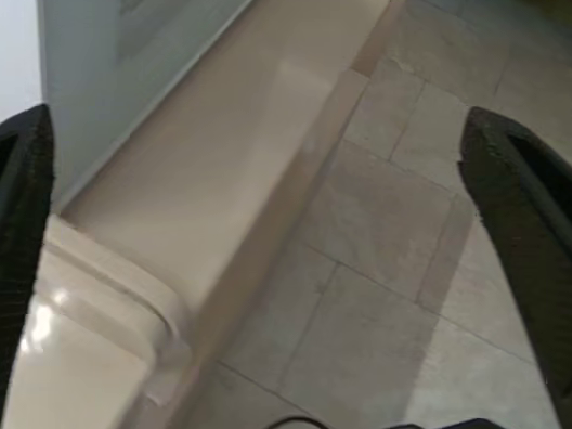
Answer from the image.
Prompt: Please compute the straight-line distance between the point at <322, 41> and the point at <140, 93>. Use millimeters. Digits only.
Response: 184

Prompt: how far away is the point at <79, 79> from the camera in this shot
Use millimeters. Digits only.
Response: 322

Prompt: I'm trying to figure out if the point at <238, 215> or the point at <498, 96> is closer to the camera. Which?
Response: point at <238, 215>

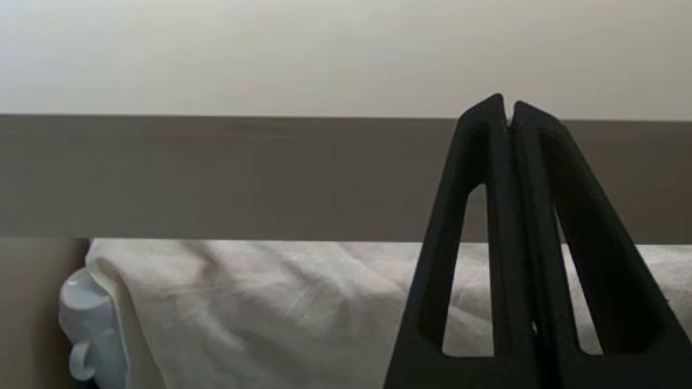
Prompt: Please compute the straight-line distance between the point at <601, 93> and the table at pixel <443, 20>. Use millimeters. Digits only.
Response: 107

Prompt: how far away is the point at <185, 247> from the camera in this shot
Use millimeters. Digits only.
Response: 746

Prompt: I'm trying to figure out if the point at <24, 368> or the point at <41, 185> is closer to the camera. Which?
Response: point at <41, 185>

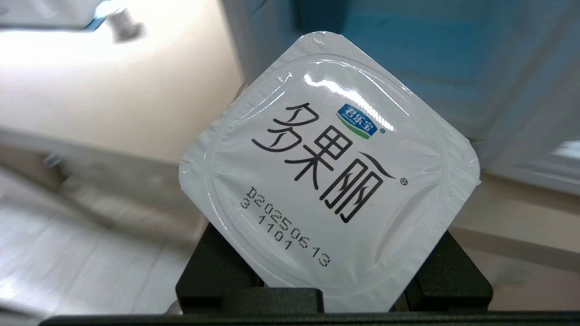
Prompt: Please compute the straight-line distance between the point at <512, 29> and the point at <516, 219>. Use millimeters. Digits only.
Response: 231

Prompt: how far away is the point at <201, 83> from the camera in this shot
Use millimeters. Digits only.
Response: 557

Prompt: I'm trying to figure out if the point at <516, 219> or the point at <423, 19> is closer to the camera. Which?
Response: point at <516, 219>

